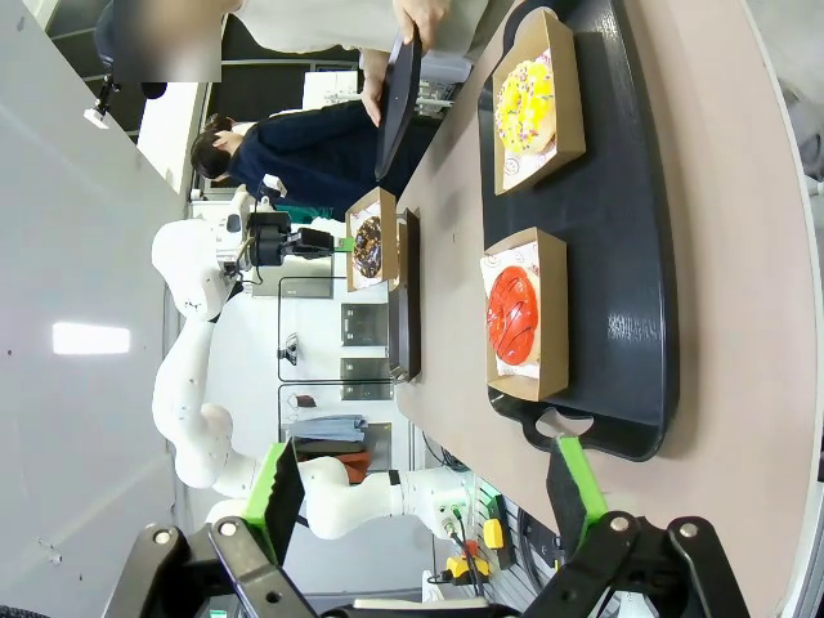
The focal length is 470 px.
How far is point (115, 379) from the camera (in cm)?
265.8
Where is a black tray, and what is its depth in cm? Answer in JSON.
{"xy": [601, 202], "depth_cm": 32.7}
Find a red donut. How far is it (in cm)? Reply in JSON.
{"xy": [513, 303], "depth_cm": 40.8}
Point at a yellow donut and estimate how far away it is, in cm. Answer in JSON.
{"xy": [524, 110], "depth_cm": 37.6}
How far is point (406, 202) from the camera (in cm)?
114.5
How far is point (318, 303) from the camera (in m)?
4.320
